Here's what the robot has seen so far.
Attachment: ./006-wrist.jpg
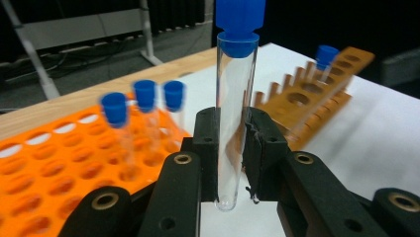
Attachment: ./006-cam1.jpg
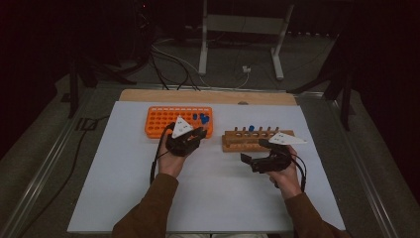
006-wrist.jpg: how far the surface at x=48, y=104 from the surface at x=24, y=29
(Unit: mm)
approximately 1289 millimetres
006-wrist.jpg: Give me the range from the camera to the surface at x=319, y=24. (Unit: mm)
approximately 913 millimetres
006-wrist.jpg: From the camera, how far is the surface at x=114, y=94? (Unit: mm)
approximately 134 millimetres
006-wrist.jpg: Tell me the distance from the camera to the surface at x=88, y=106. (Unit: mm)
approximately 348 millimetres
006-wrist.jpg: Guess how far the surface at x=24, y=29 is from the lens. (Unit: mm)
approximately 1224 millimetres
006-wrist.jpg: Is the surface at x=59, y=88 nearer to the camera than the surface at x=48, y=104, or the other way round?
the surface at x=48, y=104
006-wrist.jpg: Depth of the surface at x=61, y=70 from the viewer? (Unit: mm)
approximately 1595 millimetres
